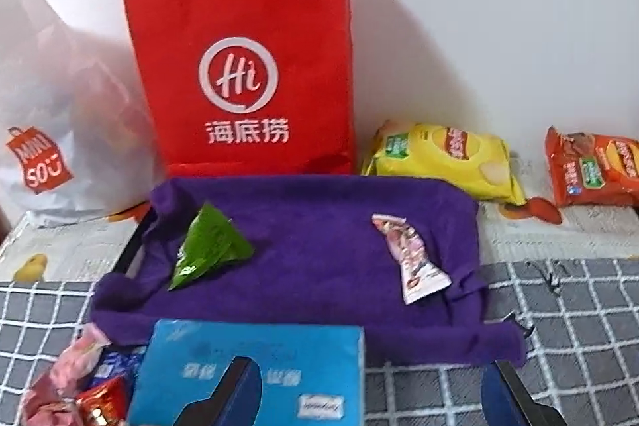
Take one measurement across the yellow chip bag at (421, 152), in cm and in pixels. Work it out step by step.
Physical span ≈ 16.5 cm
Opposite edges: (374, 142), (511, 173)
Span in pixels = √((511 - 374)² + (173 - 142)²) = 140 px
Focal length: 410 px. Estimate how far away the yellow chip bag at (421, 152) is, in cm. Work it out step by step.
Depth = focal length × physical span / span in pixels = 410 × 16.5 / 140 = 48.3 cm
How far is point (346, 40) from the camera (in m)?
0.330
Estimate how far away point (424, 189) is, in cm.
42.8
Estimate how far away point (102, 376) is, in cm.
27.6
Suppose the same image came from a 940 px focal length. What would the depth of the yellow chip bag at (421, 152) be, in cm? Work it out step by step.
Depth = focal length × physical span / span in pixels = 940 × 16.5 / 140 = 110.8 cm
